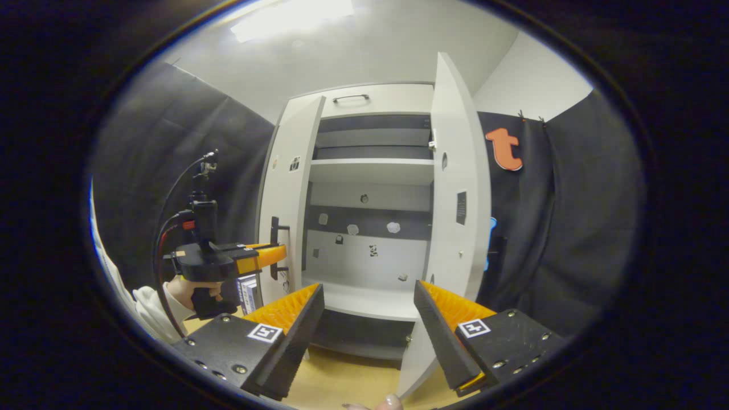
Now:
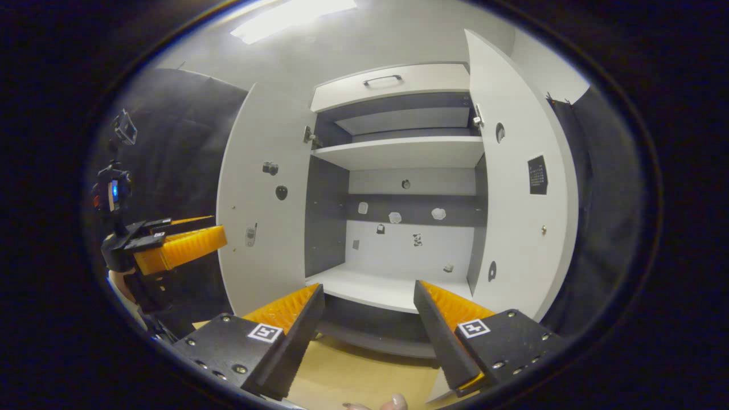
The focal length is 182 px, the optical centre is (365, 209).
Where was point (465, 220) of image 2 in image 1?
[417, 234]
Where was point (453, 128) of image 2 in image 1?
[414, 147]
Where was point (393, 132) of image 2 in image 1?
[356, 150]
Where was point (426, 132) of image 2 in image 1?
[387, 152]
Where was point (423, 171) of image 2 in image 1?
[380, 188]
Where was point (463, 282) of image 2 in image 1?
hidden
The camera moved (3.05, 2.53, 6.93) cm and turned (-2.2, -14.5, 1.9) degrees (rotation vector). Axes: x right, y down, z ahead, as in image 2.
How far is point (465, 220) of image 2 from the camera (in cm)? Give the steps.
Match in image 1: (417, 234)
Lens distortion: too large to triangulate
Depth by eye ~ 55.5 cm
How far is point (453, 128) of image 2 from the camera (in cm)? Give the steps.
Match in image 1: (414, 147)
Lens distortion: too large to triangulate
Depth by eye ~ 56.6 cm
